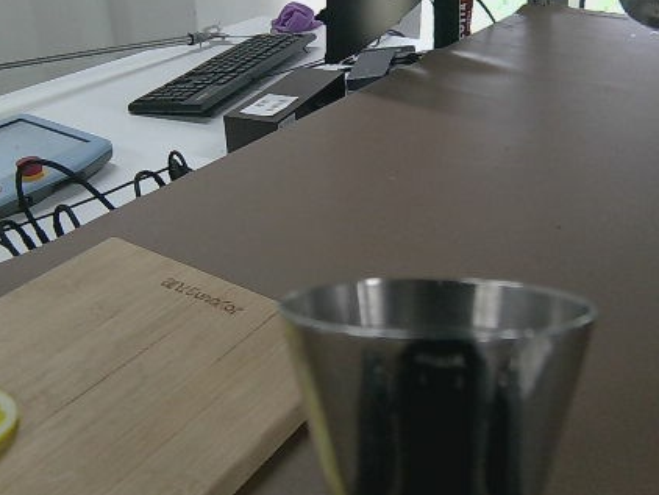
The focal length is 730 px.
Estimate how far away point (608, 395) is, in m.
0.426
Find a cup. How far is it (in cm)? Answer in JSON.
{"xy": [439, 383], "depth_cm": 13.6}
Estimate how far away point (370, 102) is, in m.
0.895
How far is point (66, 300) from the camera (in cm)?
49.5
